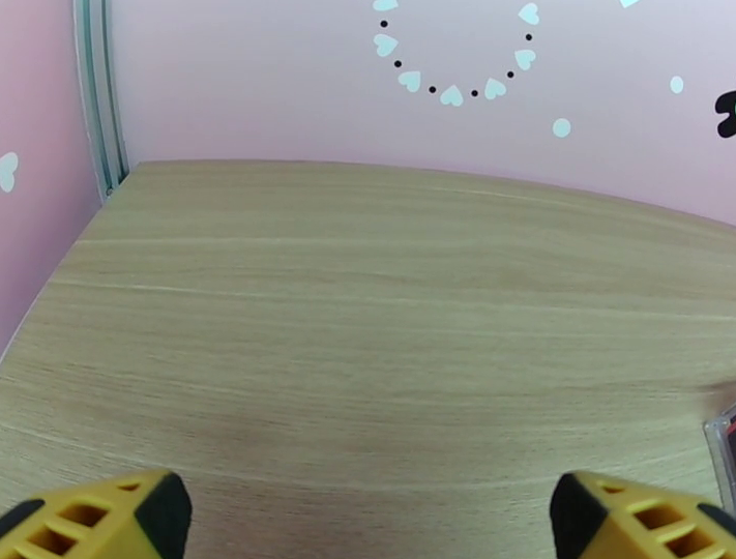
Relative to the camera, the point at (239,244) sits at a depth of 32 cm.
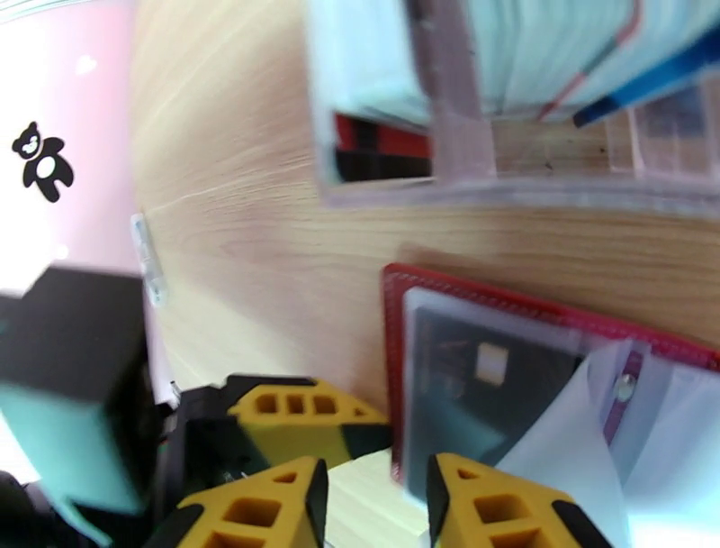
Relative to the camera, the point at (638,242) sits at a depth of 7 cm.
